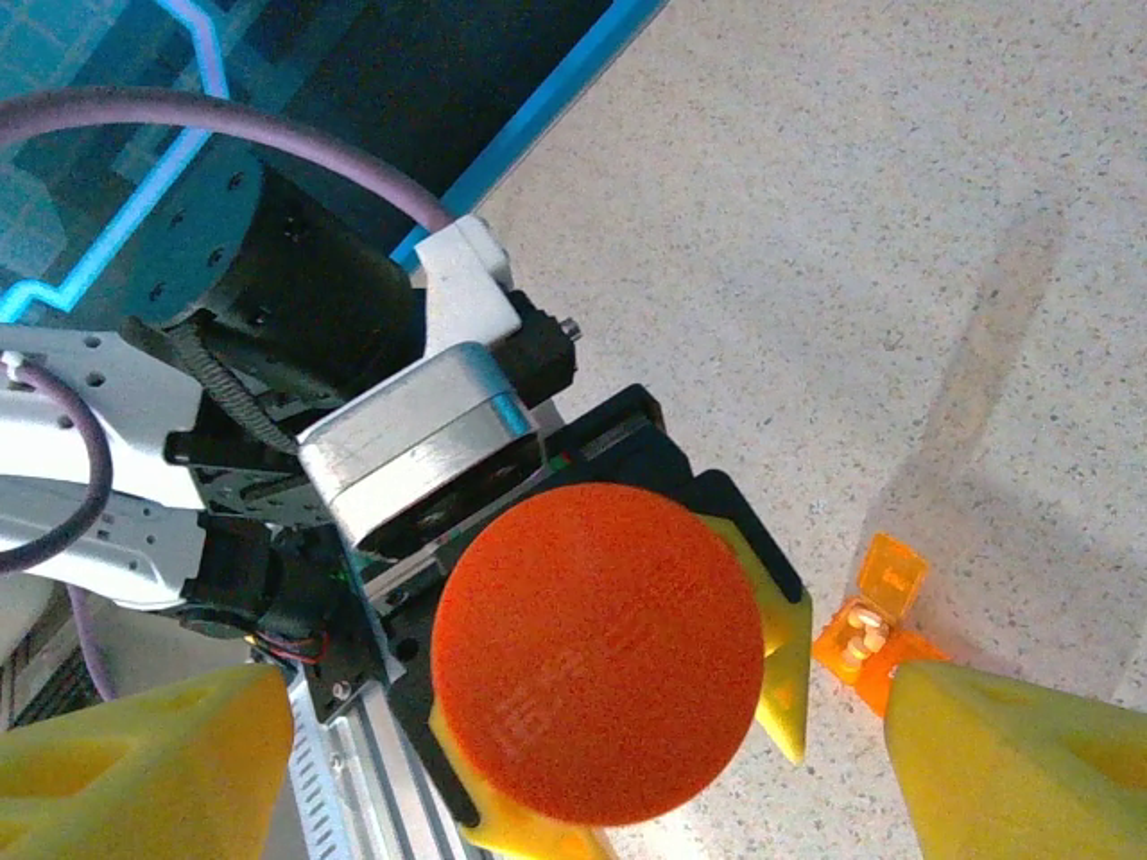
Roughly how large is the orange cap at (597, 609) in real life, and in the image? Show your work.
Actual span ≈ 4.7 cm
Opposite edges: (597, 484), (597, 825)
Apparent span = 825 − 484 = 341 px
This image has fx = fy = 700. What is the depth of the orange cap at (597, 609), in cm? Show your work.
Distance from the camera = focal length × actual span ÷ apparent span = 700 × 4.7 ÷ 341 = 9.6 cm
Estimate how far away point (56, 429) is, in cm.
25.2
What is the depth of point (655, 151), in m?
0.579
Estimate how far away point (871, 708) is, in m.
0.326
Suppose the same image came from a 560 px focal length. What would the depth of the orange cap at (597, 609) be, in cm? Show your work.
Distance from the camera = focal length × actual span ÷ apparent span = 560 × 4.7 ÷ 341 = 7.7 cm
